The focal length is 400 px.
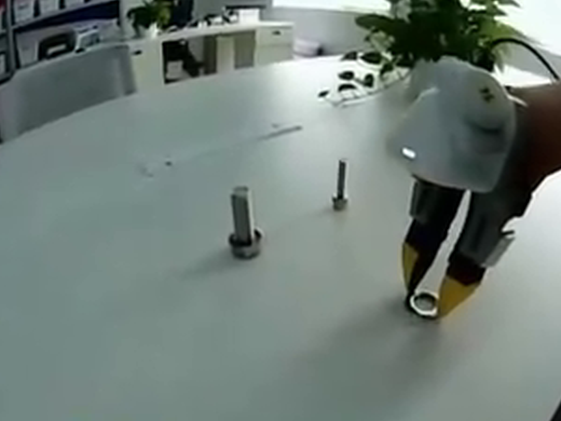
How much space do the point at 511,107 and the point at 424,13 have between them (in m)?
0.757

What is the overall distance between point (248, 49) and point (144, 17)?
92.0cm

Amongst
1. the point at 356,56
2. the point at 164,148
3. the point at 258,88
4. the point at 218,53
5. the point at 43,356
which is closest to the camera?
the point at 43,356

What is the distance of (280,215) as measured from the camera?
446mm

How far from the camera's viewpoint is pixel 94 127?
2.730ft

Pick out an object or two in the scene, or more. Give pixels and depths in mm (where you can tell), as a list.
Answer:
- thinner small bolt (342, 179): 437 mm
- metal ring washer (425, 302)
- large upright bolt (243, 220): 370 mm

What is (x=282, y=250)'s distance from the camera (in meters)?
0.390

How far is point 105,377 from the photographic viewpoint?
0.264 metres

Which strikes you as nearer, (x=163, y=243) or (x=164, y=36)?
(x=163, y=243)

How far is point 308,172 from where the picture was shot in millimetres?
545

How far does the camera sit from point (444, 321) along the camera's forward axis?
294 mm

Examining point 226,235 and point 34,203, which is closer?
point 226,235

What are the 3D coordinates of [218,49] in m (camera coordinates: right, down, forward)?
(-0.532, -1.289, 2.968)

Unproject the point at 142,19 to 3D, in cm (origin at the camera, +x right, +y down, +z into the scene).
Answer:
(-113.9, -151.4, 273.7)

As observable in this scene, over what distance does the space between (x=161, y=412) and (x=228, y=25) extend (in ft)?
11.085

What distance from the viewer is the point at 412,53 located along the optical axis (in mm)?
826

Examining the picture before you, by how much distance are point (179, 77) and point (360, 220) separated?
10.148 ft

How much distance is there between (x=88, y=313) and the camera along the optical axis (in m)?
0.323
